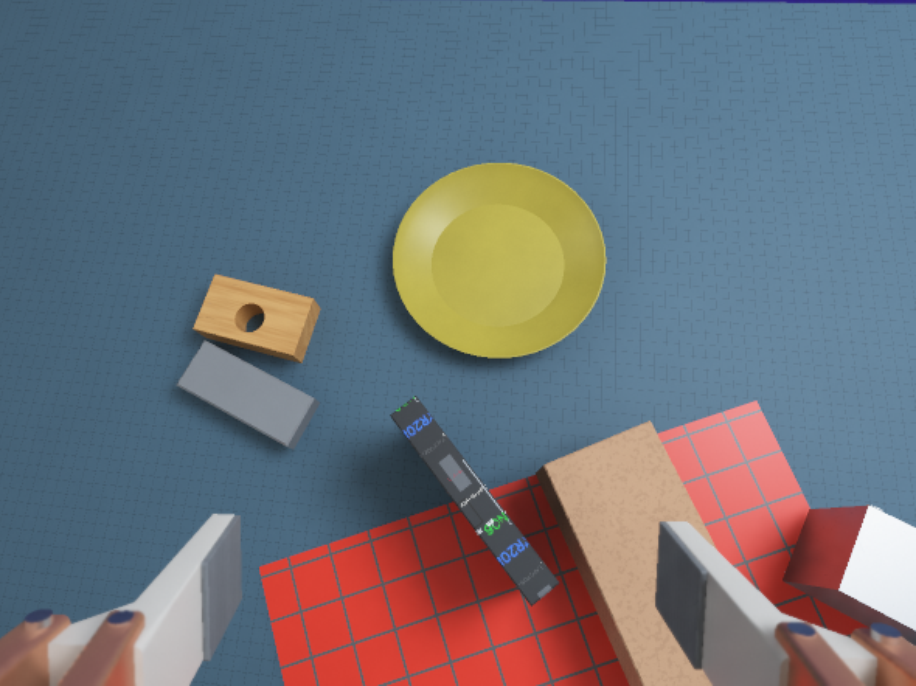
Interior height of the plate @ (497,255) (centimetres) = 1.4
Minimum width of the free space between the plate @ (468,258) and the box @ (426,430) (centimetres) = 4.8
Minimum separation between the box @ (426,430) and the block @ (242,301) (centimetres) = 8.9
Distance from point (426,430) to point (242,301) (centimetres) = 17.5
